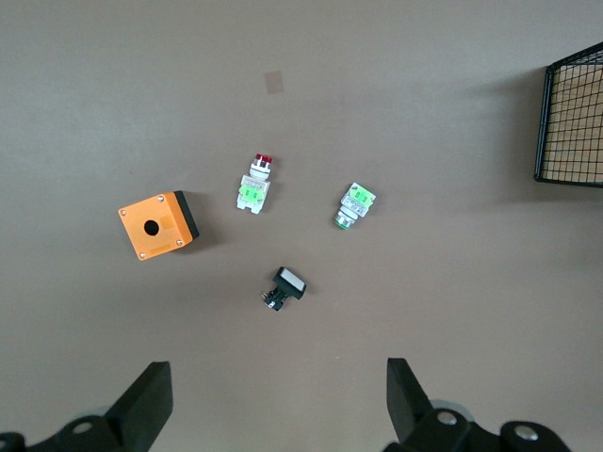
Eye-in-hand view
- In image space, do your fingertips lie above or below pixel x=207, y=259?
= Below.
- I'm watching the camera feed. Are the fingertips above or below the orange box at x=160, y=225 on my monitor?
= Below.
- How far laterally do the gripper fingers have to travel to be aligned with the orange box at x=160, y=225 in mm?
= left: 187
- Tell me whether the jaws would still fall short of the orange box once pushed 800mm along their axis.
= No.
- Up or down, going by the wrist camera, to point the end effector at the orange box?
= up
